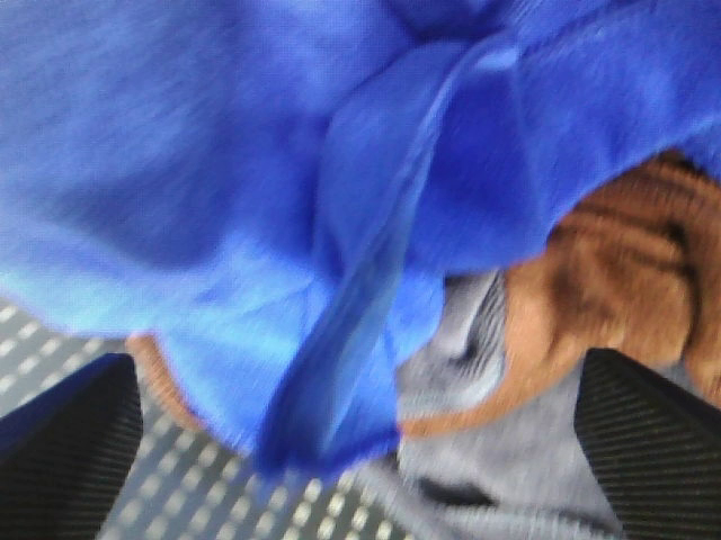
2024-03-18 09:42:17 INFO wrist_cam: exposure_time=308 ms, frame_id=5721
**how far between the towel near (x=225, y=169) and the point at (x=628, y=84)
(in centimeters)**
~10.4 centimeters.

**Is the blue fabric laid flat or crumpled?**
The blue fabric is crumpled.

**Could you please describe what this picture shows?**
The picture shows a close view of crumpled blue, brown and grey fabrics on a grey surface with rows of light holes, with dark ridged gripper fingers at the lower left and right edges.

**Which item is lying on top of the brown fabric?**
The blue fabric.

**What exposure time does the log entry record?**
308 ms

